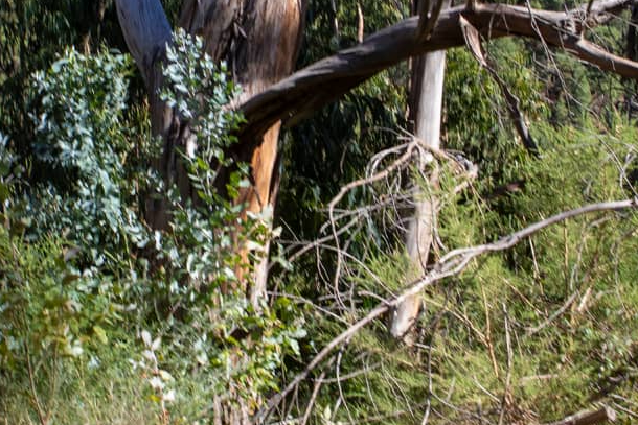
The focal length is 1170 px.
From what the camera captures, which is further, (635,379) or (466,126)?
(466,126)

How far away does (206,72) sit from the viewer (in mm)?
6647

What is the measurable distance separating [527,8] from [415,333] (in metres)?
2.14

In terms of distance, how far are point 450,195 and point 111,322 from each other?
1.69 m

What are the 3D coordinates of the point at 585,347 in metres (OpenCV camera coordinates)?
(1.02, 0.52, 4.75)

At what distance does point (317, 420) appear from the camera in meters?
5.60

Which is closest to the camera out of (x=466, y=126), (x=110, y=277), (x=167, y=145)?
(x=110, y=277)

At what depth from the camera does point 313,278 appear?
781cm

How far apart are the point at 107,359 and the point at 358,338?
119 cm

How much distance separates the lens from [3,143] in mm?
5425

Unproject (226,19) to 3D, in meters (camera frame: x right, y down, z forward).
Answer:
(-0.63, -1.32, 7.92)

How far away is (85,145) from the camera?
5.83 m

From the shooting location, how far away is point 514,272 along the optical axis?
5.48m

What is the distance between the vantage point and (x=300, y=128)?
11000 millimetres

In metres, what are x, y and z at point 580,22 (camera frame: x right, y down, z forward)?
(1.43, -1.05, 6.60)

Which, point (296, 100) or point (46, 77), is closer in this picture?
point (46, 77)

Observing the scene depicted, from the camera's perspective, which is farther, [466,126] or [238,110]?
[466,126]

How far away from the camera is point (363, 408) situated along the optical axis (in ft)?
17.9

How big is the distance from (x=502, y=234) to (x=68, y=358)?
2.39m

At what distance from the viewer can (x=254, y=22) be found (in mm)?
7904

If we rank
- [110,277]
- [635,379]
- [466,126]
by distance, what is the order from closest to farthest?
[635,379]
[110,277]
[466,126]

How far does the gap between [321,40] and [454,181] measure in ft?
18.9

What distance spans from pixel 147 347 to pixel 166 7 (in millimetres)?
6366
